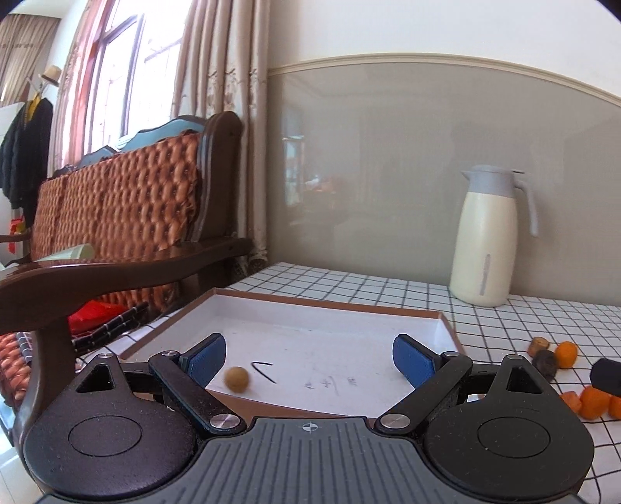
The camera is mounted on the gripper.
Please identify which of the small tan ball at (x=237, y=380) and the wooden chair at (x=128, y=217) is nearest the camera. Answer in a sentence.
For the small tan ball at (x=237, y=380) versus the wooden chair at (x=128, y=217), closer to the camera is the small tan ball.
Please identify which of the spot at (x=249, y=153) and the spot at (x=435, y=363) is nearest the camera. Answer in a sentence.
For the spot at (x=249, y=153) versus the spot at (x=435, y=363), closer to the camera is the spot at (x=435, y=363).
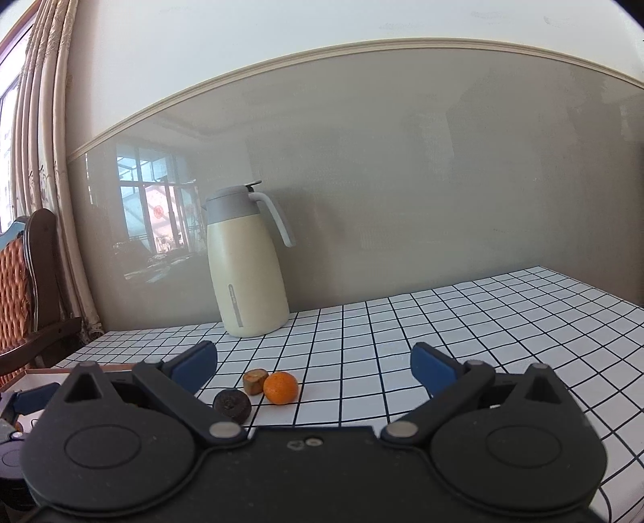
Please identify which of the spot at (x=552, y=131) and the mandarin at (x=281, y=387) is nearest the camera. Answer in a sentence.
For the spot at (x=552, y=131) versus the mandarin at (x=281, y=387), closer to the camera is the mandarin at (x=281, y=387).
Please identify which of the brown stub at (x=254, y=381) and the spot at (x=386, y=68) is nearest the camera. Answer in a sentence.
For the brown stub at (x=254, y=381) versus the spot at (x=386, y=68), closer to the camera is the brown stub at (x=254, y=381).
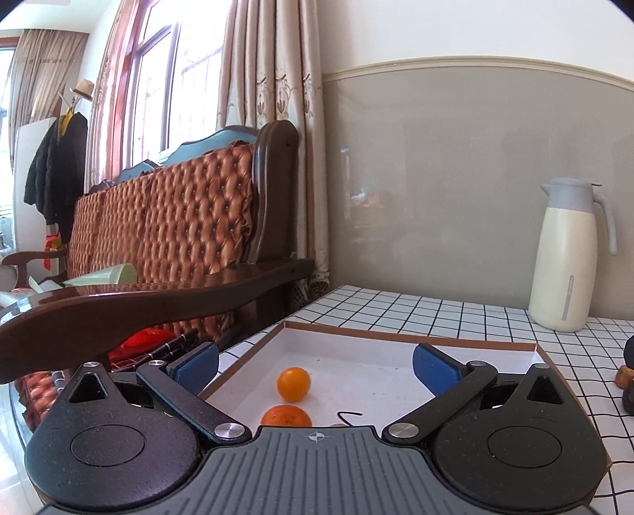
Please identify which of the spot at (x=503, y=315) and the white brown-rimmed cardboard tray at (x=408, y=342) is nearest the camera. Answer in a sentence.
For the spot at (x=503, y=315) versus the white brown-rimmed cardboard tray at (x=408, y=342), closer to the camera is the white brown-rimmed cardboard tray at (x=408, y=342).
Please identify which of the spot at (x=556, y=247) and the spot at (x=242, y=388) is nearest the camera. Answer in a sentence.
For the spot at (x=556, y=247) versus the spot at (x=242, y=388), closer to the camera is the spot at (x=242, y=388).
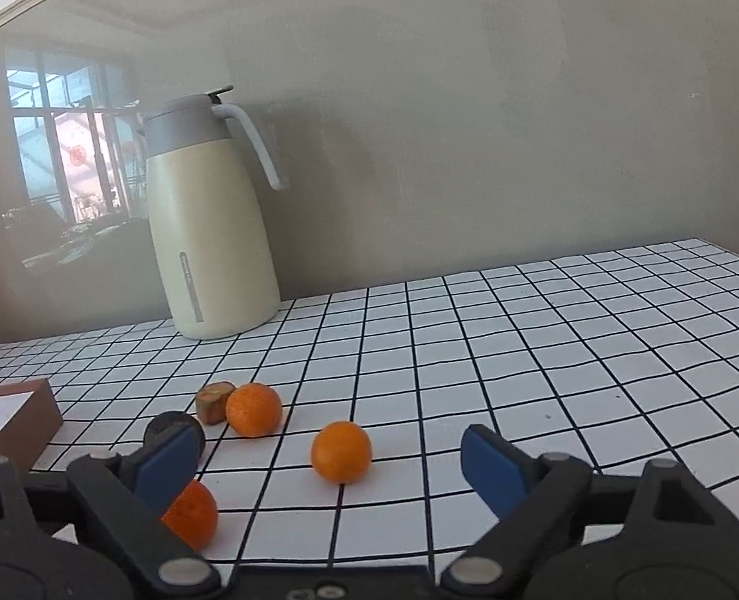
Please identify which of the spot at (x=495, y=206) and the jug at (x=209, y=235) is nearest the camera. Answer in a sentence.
For the spot at (x=495, y=206) versus the jug at (x=209, y=235), closer to the camera is the jug at (x=209, y=235).
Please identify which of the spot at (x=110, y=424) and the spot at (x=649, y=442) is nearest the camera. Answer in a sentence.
For the spot at (x=110, y=424) versus the spot at (x=649, y=442), closer to the camera is the spot at (x=649, y=442).
